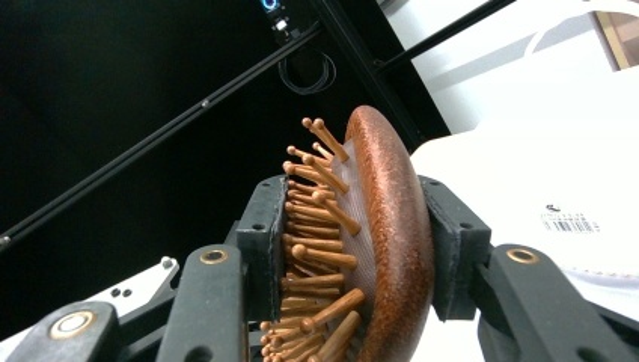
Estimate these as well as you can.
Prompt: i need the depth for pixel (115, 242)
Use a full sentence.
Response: The picture puts pixel (115, 242) at a depth of 116.2 cm.

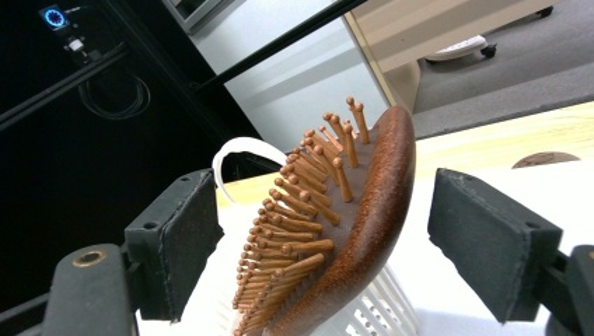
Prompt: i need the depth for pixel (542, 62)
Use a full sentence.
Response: The picture puts pixel (542, 62) at a depth of 127.2 cm.

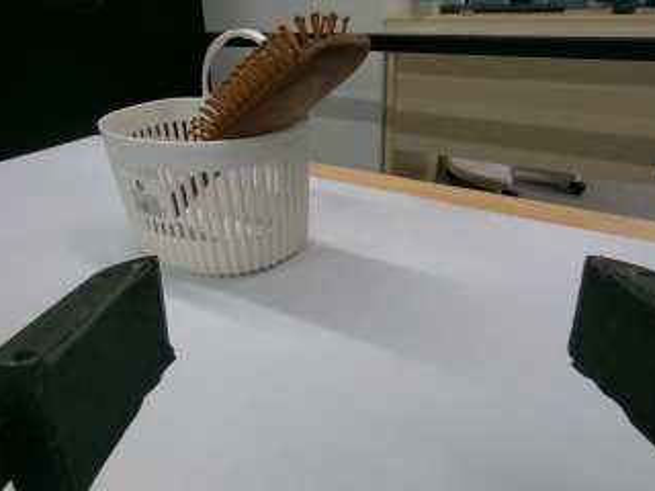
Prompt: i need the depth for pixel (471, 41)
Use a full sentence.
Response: The picture puts pixel (471, 41) at a depth of 100.7 cm.

